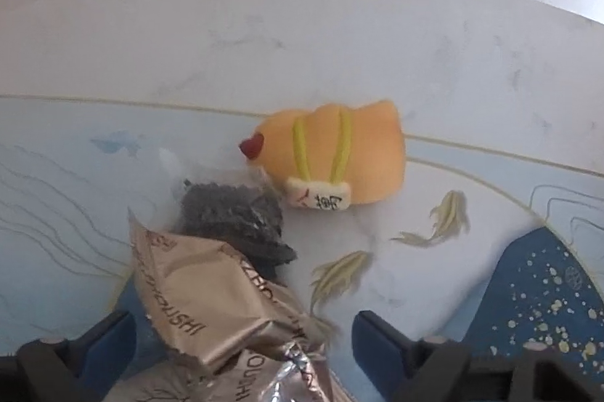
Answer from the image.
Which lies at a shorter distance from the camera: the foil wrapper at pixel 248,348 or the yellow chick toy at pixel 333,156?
foil wrapper

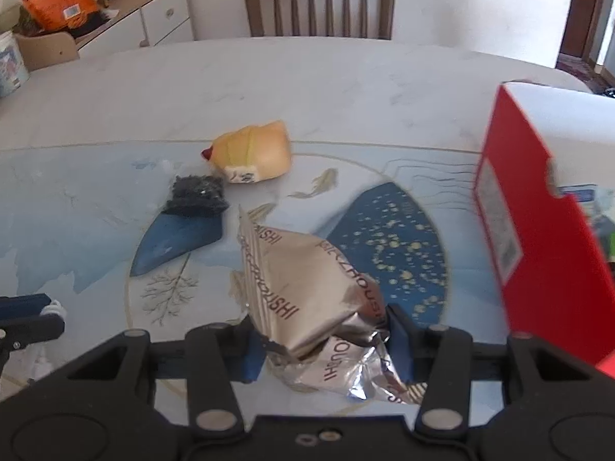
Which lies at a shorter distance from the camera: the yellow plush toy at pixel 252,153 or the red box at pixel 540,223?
red box

